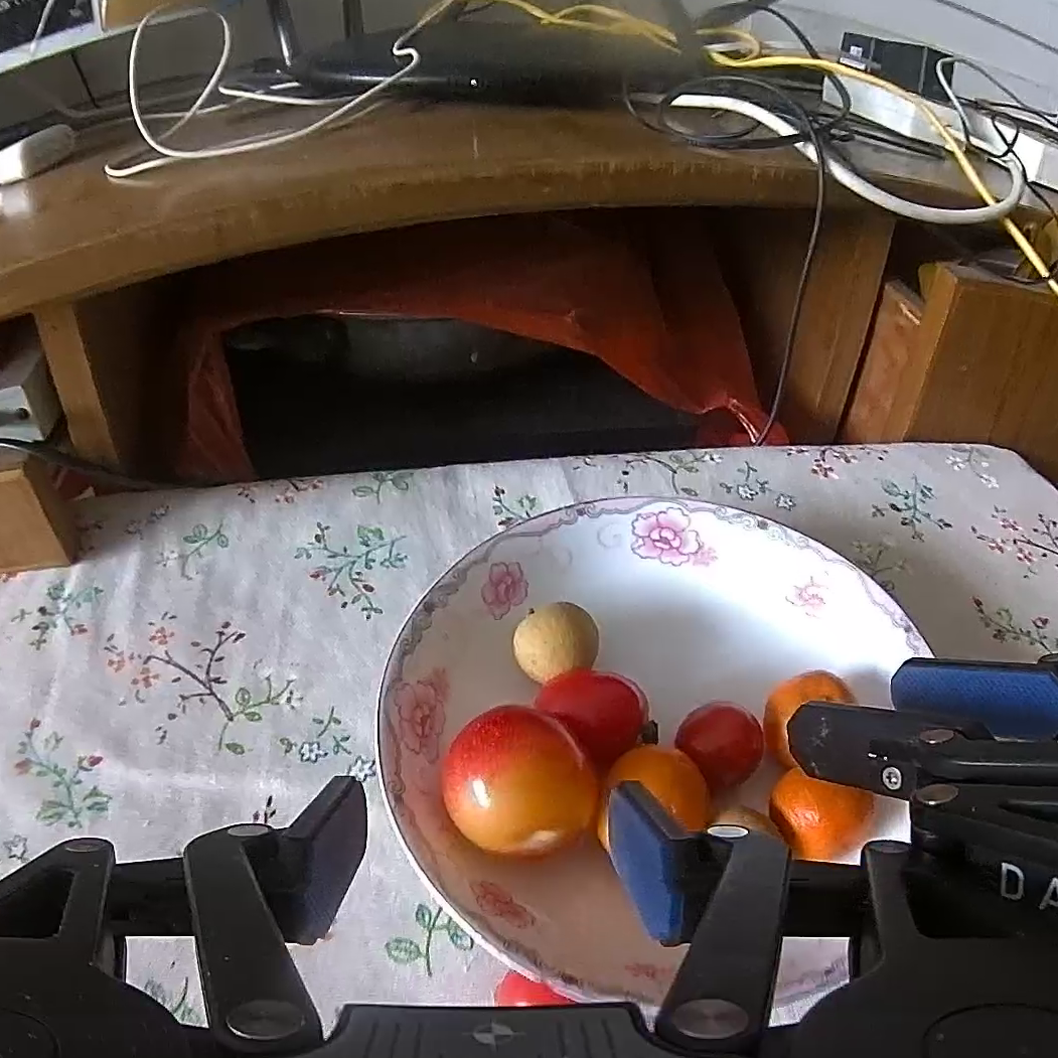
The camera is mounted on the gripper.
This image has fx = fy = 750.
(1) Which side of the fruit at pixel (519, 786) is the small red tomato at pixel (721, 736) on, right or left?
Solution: right
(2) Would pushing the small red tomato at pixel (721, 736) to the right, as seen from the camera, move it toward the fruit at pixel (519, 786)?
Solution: no
